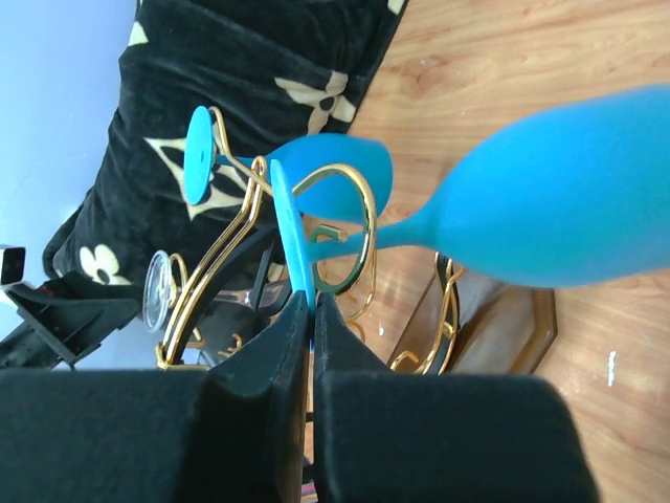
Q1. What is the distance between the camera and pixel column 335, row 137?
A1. 14.1 inches.

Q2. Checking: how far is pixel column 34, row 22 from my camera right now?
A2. 26.6 inches.

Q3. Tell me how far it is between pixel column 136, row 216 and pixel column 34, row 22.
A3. 15.8 inches.

